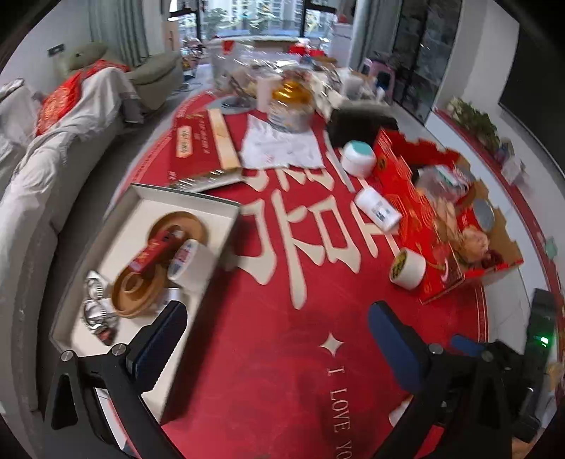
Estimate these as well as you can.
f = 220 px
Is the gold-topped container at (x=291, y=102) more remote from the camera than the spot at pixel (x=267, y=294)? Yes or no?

yes

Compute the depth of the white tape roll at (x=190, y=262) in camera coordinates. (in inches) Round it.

I'd estimate 8 in.

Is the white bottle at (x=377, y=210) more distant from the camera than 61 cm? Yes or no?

no

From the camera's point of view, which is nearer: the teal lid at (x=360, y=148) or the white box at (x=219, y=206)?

The white box is closest.

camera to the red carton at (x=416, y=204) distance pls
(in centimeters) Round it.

Estimated at 25 cm.

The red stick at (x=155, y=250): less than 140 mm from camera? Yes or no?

no

